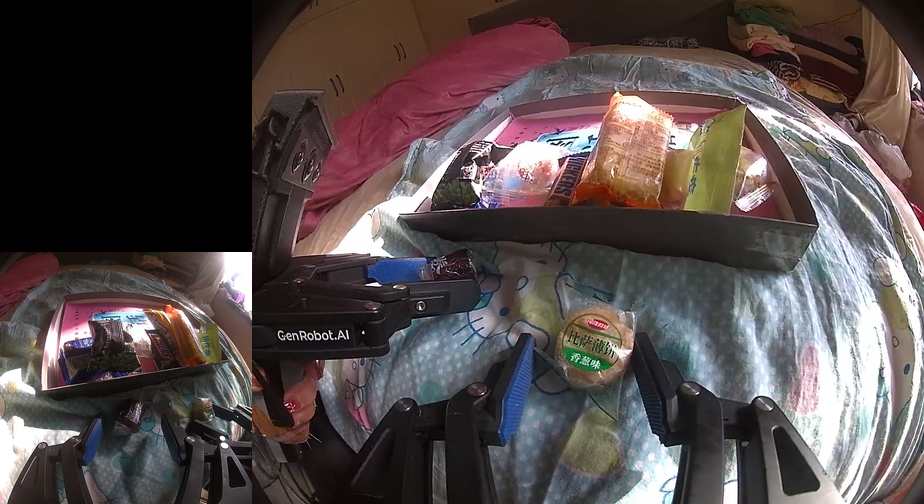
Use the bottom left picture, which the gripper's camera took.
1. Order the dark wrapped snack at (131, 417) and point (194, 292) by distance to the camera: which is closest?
dark wrapped snack at (131, 417)
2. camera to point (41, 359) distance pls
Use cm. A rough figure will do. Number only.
13
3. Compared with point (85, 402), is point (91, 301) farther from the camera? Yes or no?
yes
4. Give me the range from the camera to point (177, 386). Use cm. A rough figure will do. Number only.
16
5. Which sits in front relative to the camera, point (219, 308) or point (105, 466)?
point (105, 466)
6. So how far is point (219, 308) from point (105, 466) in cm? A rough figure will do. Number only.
197
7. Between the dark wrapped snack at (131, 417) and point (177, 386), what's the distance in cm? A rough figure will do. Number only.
9
